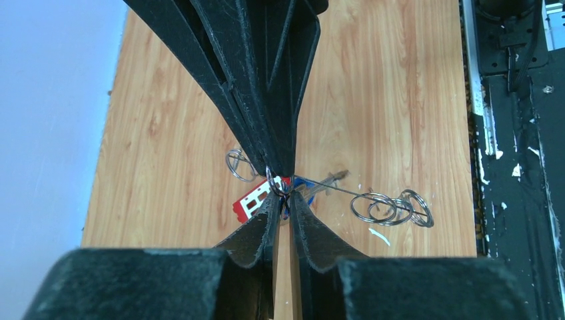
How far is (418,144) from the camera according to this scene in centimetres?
38.9

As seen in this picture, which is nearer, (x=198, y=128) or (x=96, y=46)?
(x=198, y=128)

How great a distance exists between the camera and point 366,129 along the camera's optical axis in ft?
1.379

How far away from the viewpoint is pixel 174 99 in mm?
583

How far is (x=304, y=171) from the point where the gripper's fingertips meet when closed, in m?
0.294

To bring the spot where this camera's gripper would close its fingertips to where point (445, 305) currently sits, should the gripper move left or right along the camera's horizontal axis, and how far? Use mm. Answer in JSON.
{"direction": "right", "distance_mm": 19}

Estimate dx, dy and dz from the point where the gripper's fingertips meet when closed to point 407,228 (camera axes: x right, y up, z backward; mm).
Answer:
(156, -67, -222)

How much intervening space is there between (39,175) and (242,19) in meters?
0.652

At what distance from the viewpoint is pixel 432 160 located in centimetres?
37.8

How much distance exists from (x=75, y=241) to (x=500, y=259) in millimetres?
748

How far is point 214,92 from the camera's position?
0.377 feet

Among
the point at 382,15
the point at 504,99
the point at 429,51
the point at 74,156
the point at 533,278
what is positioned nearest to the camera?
the point at 533,278

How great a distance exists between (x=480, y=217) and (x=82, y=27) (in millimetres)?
831

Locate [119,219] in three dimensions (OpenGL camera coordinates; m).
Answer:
(-0.334, -0.113, -0.569)

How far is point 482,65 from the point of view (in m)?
0.376

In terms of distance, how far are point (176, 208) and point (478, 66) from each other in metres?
0.520

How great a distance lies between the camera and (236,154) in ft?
1.622

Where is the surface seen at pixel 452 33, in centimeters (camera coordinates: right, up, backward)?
(23.3, 18.4, -40.4)

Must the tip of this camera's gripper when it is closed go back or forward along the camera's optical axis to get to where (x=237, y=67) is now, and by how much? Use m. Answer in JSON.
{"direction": "back", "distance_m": 0.043}

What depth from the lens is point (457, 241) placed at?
1.140 ft

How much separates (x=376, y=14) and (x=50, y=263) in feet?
2.479

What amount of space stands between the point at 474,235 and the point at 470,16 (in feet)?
0.981

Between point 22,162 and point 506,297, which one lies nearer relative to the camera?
point 506,297

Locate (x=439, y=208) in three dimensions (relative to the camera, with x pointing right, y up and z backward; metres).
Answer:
(0.192, -0.058, -0.363)

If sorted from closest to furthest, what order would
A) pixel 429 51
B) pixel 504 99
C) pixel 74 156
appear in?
pixel 504 99
pixel 429 51
pixel 74 156

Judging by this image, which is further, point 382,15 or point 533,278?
point 382,15

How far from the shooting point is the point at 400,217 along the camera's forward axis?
37.7 centimetres
